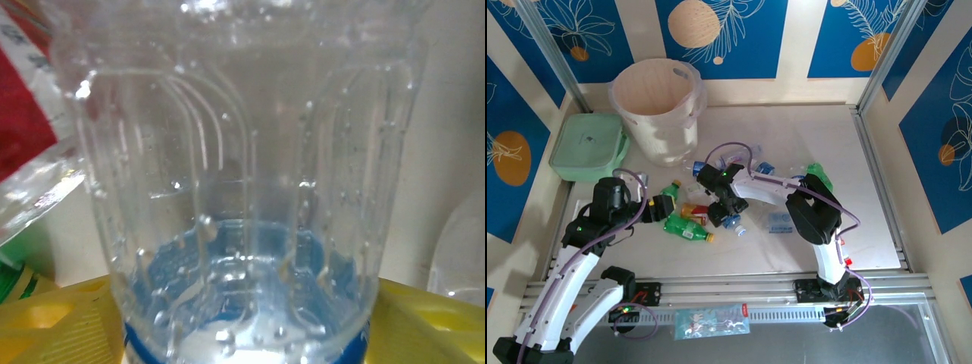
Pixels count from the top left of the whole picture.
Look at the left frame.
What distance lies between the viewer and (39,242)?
11.7 cm

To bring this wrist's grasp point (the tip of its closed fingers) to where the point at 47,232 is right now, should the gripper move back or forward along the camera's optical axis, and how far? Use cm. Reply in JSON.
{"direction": "forward", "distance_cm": 2.1}

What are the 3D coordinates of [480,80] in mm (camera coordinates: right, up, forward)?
(72, 30, 88)

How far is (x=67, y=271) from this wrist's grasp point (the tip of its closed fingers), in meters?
0.079

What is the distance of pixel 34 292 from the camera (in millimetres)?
112

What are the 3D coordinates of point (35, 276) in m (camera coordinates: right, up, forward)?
(-0.082, -0.038, 0.118)

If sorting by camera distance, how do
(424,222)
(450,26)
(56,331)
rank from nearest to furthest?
(56,331), (450,26), (424,222)

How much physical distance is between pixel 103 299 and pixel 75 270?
0.059 m

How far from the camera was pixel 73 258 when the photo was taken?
120mm

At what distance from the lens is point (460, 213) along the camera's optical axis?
10.7 centimetres

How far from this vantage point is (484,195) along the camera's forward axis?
10.4 cm

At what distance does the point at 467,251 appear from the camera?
0.113 m

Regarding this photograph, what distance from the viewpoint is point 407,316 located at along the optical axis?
67 mm

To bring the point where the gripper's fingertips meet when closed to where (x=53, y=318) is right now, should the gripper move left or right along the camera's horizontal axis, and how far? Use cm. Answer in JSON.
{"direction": "left", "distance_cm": 4.8}

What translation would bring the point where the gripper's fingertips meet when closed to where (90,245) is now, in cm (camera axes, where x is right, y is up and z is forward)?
(-6.1, 0.8, 2.3)

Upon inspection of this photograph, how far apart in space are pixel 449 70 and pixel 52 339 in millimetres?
121

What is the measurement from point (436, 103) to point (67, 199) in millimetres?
129

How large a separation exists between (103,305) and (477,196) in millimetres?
124

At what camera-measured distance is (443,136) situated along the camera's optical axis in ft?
0.313

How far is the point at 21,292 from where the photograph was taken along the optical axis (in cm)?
10.7

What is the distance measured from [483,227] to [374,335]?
0.065m

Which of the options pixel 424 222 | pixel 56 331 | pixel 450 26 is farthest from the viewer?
pixel 424 222

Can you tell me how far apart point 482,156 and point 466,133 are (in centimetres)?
1.0

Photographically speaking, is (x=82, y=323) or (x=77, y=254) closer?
(x=82, y=323)

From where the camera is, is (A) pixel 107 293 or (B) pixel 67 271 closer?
(A) pixel 107 293

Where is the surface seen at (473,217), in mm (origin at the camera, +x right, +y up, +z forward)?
(84, -13, 107)
